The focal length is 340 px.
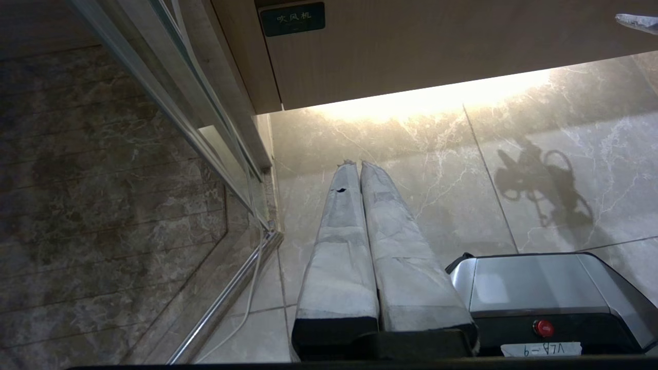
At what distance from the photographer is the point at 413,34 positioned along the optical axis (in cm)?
57.9

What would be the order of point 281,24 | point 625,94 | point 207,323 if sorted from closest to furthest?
1. point 281,24
2. point 207,323
3. point 625,94

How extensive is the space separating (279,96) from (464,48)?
37.2cm

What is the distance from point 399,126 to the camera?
940mm

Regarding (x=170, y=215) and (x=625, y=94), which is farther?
(x=625, y=94)

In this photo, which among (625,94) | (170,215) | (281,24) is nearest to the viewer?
(281,24)

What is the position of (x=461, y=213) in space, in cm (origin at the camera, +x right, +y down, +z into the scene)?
(34.8, 6.1, 84.2)

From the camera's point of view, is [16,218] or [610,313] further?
[16,218]

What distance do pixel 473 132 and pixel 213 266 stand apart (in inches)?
29.99

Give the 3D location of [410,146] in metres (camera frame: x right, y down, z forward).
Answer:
(0.237, -0.118, 0.917)

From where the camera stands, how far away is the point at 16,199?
85.4 centimetres

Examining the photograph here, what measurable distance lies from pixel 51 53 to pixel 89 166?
43.3cm

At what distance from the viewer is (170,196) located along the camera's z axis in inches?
33.44

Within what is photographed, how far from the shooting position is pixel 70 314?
740 mm

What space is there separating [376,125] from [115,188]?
2.327ft

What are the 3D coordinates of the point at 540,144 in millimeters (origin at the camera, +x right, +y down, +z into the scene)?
(590, -123, 901)

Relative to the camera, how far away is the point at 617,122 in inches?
36.14

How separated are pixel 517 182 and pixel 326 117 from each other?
21.41 inches

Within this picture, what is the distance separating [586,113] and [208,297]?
43.86 inches

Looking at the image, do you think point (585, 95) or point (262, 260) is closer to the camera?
point (262, 260)

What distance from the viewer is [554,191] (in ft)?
2.79

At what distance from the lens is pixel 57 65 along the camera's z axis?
39.60 inches

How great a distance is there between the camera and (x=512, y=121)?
3.046ft
